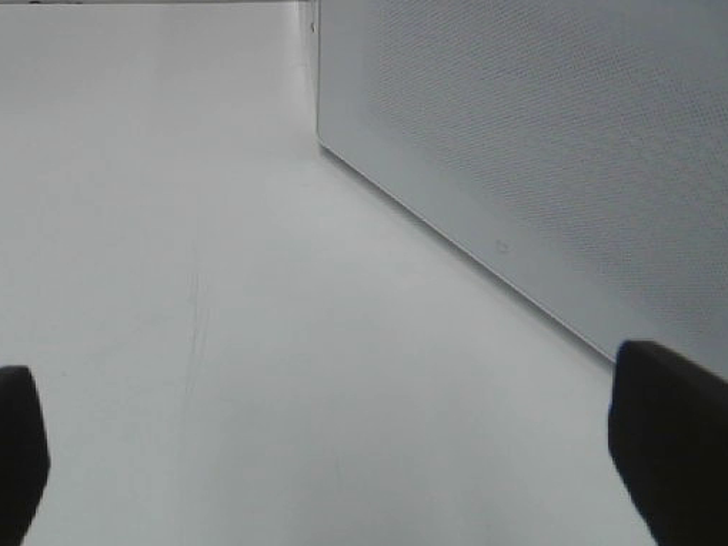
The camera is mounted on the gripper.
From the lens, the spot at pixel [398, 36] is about 0.41 metres away.
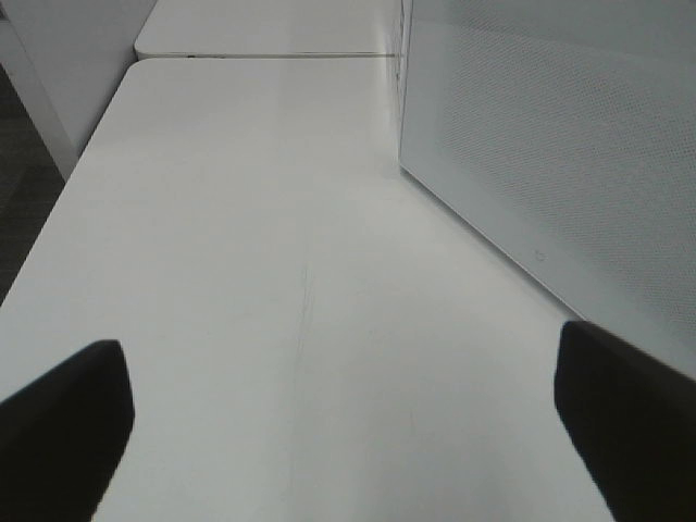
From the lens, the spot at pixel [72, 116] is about 0.59 metres away.
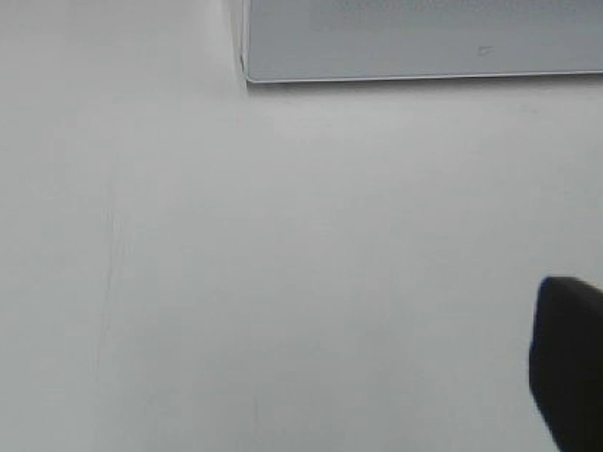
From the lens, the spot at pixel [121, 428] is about 0.38 metres away.
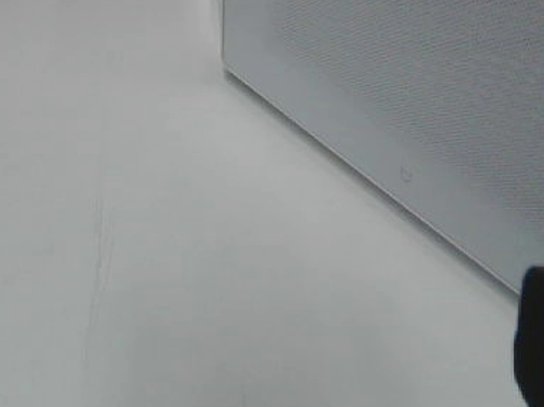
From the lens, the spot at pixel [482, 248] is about 0.43 metres away.
